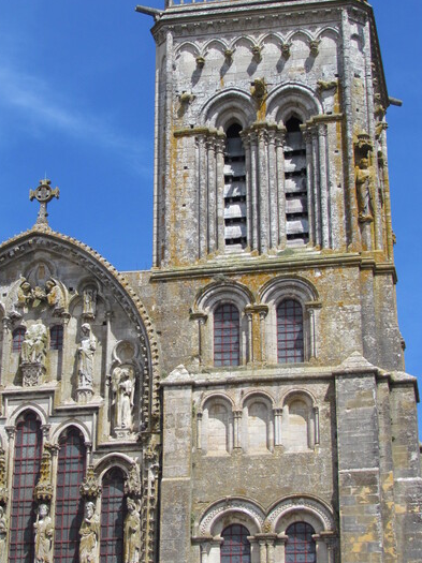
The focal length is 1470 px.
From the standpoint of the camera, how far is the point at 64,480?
111 ft

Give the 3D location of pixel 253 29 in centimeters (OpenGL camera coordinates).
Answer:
(112, 656, -3814)

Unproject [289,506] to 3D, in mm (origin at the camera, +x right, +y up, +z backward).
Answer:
(1702, -4897, -32010)

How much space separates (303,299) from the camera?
3451 centimetres

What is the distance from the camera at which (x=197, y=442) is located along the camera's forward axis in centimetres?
3315

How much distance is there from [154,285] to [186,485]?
539cm

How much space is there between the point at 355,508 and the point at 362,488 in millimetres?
469

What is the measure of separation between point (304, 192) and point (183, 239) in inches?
128

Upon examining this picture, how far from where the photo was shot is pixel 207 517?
32.3 meters

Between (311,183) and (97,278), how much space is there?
5768 mm

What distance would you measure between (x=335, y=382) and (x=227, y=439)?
9.07ft

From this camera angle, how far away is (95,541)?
3281cm

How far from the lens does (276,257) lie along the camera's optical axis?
116 feet

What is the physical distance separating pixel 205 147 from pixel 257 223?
101 inches

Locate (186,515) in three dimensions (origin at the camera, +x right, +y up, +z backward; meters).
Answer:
(-0.54, -5.10, -32.06)

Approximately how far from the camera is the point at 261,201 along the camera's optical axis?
3612 cm

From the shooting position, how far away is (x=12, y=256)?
36.5 meters

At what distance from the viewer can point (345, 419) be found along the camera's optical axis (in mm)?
32403

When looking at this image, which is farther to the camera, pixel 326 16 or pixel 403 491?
pixel 326 16
